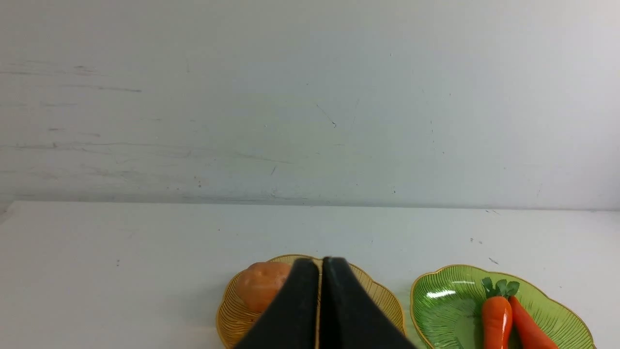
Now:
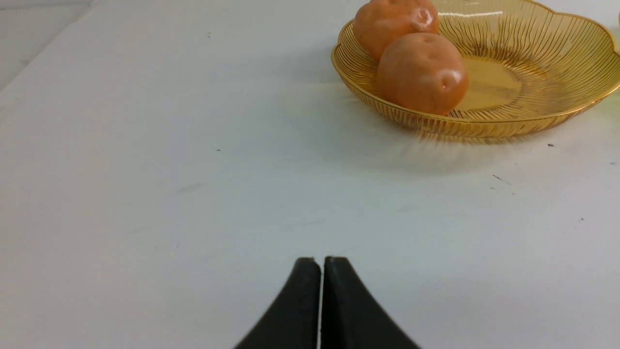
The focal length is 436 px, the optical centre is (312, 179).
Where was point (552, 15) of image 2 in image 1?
[371, 282]
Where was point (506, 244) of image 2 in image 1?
out of view
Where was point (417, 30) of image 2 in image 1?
hidden
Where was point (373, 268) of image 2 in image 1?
out of view
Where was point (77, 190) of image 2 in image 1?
out of view
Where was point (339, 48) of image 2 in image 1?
[223, 304]
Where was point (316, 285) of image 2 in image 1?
on the gripper
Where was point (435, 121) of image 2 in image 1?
out of view
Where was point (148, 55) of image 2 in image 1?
[61, 283]
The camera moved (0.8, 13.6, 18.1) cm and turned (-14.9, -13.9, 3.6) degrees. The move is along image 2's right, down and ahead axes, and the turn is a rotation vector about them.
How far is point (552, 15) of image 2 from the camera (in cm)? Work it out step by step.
In image 1: (371, 282)
Lens distortion: small
Without the rotation = (371, 282) rotated by (14.9, 13.9, -3.6) degrees = (485, 162)
Parallax in y = 162 − 15 = 147 px
Pixels from centre = 162 − 179 = -17 px
Depth = (focal length × move down − pixels from centre × move ahead) / parallax = (436 × 13.6 − (-17) × 18.1) / 147 = (5929.6 − (-307.7)) / 147 = 6237.3 / 147 = 42.4 cm
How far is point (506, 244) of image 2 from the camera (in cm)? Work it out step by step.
In image 1: out of view, so can't triangulate
Depth ≈ 27.9 cm
